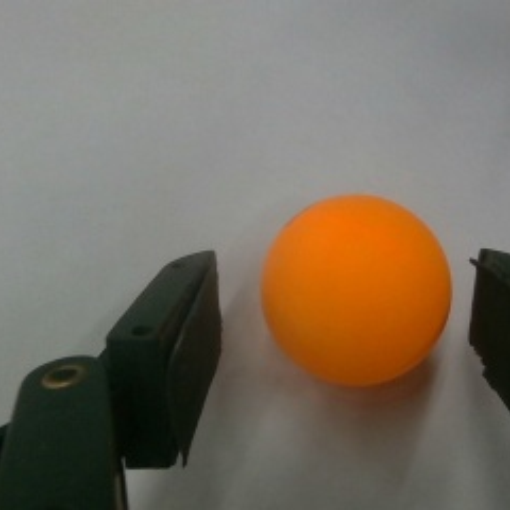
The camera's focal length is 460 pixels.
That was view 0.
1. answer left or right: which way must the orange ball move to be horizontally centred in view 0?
left
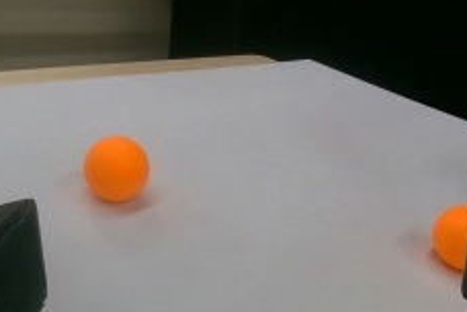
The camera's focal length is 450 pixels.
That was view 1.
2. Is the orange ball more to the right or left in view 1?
left
